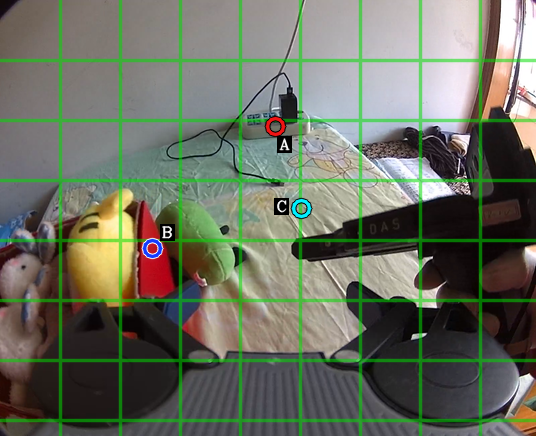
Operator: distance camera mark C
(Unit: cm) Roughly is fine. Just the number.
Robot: 40
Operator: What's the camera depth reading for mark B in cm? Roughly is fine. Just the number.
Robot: 21
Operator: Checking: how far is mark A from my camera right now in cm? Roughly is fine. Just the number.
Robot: 56
